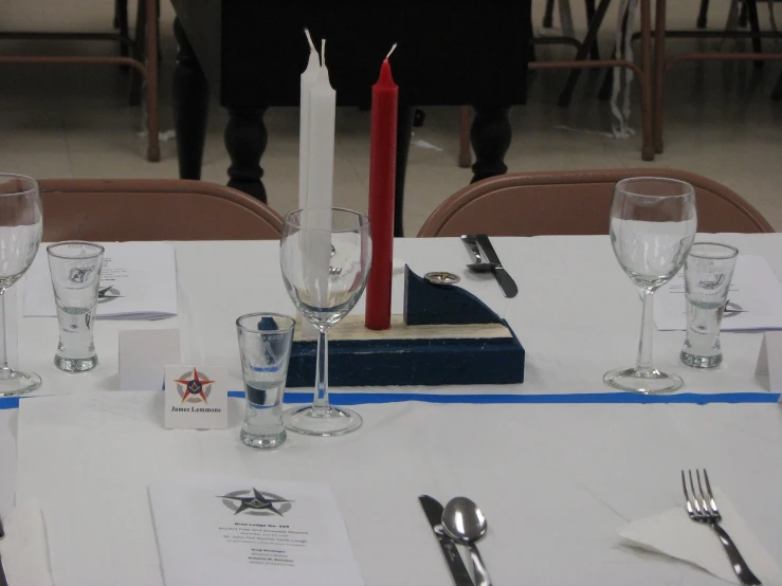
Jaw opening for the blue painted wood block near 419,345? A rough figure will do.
10cm

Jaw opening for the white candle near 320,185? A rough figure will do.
2cm

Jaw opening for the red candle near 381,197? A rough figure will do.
2cm

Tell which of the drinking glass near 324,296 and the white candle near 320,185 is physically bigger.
the white candle

